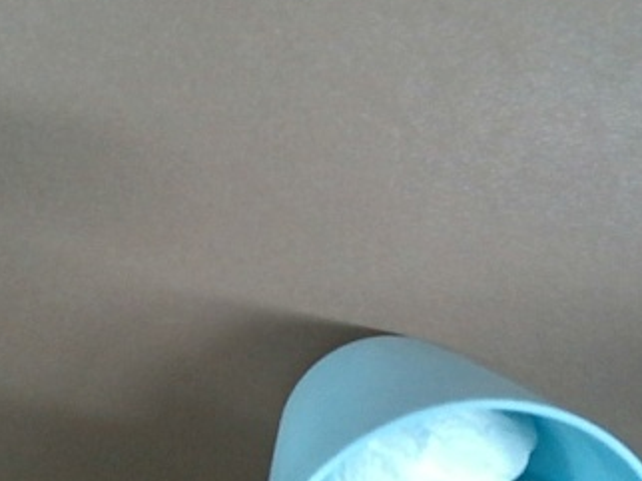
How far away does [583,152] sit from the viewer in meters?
0.200

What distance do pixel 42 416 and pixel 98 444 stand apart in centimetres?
1.6

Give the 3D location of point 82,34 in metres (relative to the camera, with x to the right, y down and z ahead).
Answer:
(-0.056, -0.048, 0.183)

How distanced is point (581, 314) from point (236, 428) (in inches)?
3.80

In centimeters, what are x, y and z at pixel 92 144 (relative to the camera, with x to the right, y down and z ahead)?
(-5.5, -2.3, 18.7)

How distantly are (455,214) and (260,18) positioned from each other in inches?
2.67

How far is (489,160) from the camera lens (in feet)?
0.648

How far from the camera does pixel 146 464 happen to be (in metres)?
0.199

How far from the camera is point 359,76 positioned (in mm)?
191

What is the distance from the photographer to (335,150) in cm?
19.3

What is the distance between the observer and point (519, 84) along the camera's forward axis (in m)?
0.196

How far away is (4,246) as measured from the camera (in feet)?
0.615

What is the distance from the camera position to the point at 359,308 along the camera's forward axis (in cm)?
19.8

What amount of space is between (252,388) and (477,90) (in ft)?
0.309

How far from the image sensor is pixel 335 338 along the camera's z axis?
19.9cm

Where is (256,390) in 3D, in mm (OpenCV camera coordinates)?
(-17, 39, 199)

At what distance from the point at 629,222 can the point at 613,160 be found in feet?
0.056

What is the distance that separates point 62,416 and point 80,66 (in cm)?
8.7
